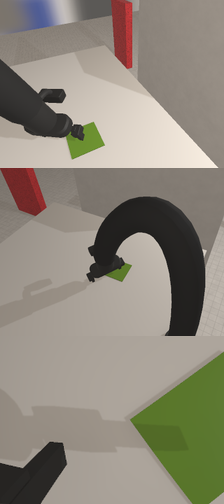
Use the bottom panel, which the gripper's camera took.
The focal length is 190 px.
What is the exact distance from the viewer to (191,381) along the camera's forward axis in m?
0.125

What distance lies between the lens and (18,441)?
144mm

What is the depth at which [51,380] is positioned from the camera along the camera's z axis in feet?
0.455

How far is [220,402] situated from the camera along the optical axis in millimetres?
123

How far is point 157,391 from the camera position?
0.130 m

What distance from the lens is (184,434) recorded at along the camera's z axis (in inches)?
4.98

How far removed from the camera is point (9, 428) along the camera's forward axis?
144 millimetres

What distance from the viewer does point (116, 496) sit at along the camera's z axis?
13.6 cm
